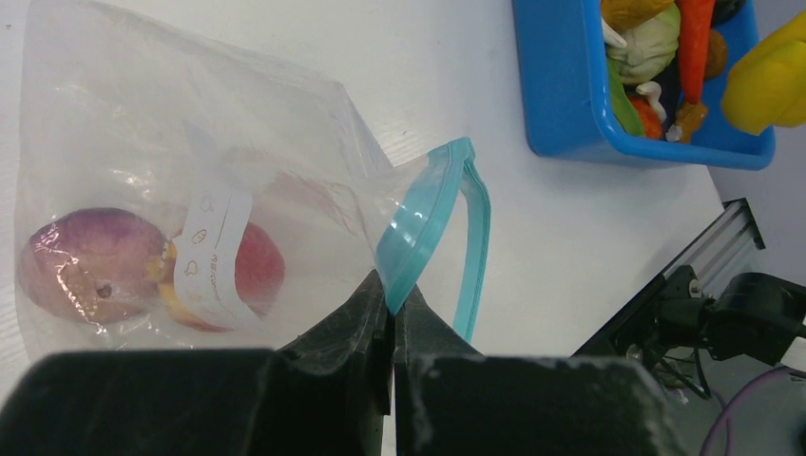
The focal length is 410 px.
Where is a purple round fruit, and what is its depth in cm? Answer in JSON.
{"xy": [90, 261], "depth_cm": 28.2}
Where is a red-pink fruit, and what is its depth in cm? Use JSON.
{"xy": [257, 266], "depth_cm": 31.7}
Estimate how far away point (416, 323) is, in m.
0.096
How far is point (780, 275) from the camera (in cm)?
69.3
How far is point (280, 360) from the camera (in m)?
0.040
